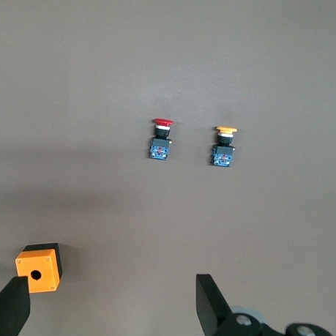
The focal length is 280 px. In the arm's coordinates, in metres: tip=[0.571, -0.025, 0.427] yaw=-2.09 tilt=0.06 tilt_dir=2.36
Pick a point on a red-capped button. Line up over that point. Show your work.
Red-capped button: at (160, 138)
Where the gripper would land: (127, 169)
Offset right in the image: about 0.066 m
Offset up in the image: about 0.063 m
Image right, in the arm's axes = (cos(yaw), sin(yaw)) = (cos(-2.09), sin(-2.09)) = (-0.496, -0.868)
Image up, in the arm's axes = (-sin(yaw), cos(yaw)) = (0.868, -0.496)
Move = offset right * image right + offset up * image up = 0.066 * (-0.496, -0.868) + 0.063 * (0.868, -0.496) = (0.022, -0.089) m
Target = tip + move = (0.571, -0.025) + (0.022, -0.089) = (0.593, -0.114) m
Length of the move = sqrt(0.022^2 + (-0.089)^2) = 0.092 m
Lined up to begin with (within 0.02 m)? 0.092 >= 0.02, so no
